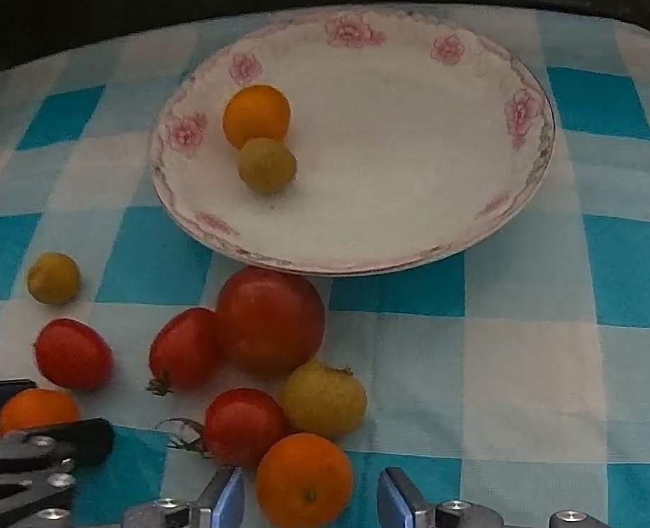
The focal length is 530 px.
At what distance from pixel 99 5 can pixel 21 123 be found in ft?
0.337

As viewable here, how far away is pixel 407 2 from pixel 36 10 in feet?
0.886

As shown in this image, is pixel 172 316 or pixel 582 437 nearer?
pixel 582 437

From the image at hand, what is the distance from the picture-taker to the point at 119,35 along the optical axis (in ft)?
1.173

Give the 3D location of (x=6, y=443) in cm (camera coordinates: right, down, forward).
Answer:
(-9.9, 5.2, 13.5)

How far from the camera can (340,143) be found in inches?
10.19

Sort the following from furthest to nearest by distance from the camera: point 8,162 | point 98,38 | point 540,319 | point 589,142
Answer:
1. point 98,38
2. point 8,162
3. point 589,142
4. point 540,319

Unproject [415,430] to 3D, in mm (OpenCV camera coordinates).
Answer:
(33, 60, 185)

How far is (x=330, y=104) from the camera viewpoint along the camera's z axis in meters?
0.274

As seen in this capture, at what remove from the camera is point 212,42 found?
1.099ft

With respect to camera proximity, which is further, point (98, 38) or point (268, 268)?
point (98, 38)

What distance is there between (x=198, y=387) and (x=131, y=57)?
0.261 meters

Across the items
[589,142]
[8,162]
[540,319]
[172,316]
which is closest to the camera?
[540,319]

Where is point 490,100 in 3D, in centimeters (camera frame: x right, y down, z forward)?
(8.3, -8.5, 25.0)

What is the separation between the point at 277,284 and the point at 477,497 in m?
0.104

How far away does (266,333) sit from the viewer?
184mm

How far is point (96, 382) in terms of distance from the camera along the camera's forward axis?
201 millimetres

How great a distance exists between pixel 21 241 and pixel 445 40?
0.258 m

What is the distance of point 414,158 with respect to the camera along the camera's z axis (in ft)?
0.810

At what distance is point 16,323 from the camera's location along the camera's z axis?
0.234 meters

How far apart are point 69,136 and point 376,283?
226mm

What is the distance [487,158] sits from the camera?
0.233 m

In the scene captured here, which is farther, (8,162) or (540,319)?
(8,162)
